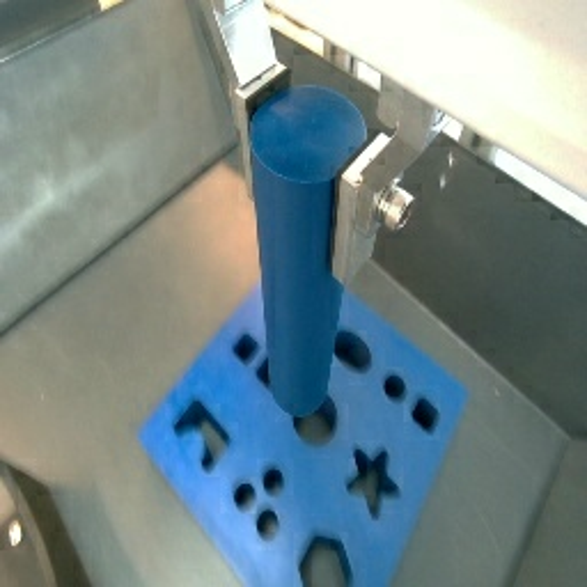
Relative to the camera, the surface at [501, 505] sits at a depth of 0.348 meters.
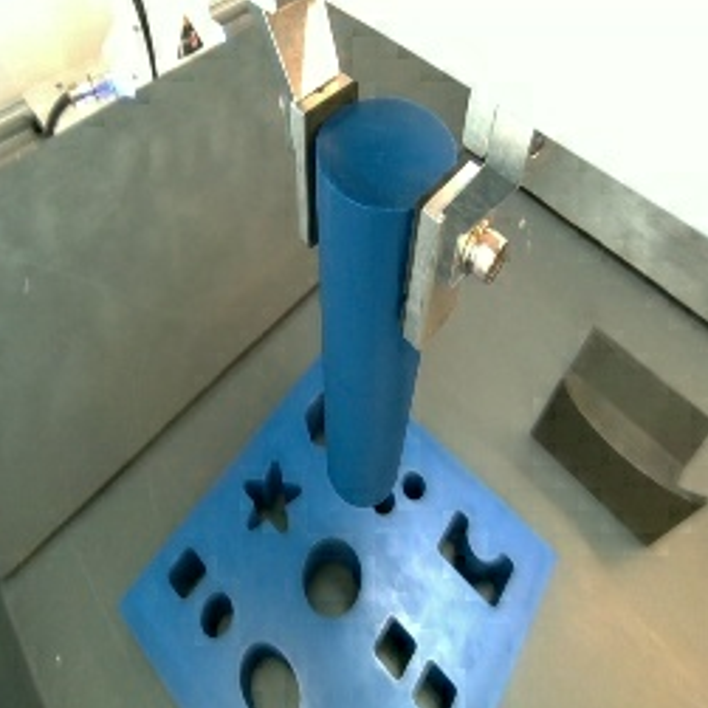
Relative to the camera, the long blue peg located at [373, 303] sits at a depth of 0.131 meters.
